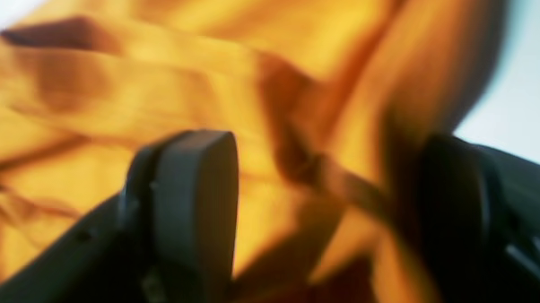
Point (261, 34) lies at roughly 16.0 cm from the camera.
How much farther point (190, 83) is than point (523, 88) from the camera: 5.5 cm.
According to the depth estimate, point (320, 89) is 13.4 cm from the camera.
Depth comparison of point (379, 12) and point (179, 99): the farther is point (179, 99).
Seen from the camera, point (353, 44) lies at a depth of 13.5 cm.
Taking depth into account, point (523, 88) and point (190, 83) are 10.4 cm apart.
